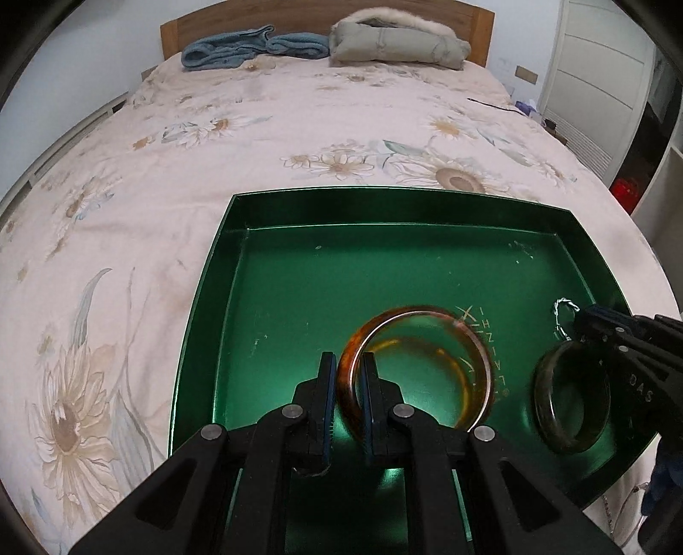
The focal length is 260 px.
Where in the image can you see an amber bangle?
(478,342)

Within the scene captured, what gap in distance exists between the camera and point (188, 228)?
0.590 feet

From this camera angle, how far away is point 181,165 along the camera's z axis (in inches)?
9.70

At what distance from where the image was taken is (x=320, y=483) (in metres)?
0.095

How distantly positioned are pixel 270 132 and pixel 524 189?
0.327 metres

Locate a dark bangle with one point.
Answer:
(568,444)

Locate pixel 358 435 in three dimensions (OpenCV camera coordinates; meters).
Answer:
(0.005, 0.063, 0.103)

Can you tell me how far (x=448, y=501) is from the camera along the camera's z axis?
0.128 feet

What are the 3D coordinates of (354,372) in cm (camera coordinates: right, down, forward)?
(0.3, 3.6, 11.2)

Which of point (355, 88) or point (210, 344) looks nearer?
point (210, 344)

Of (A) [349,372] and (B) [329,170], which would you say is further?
(B) [329,170]

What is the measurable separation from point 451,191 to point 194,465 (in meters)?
0.205

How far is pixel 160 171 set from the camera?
24.4 centimetres

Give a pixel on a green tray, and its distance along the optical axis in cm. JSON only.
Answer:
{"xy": [222, 265], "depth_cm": 14.3}

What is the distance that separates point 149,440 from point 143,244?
0.512 ft

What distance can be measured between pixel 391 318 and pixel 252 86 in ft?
2.449

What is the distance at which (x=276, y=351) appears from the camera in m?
0.133

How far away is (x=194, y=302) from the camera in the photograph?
0.371 ft

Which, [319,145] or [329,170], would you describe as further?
[319,145]

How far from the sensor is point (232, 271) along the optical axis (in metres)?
0.156
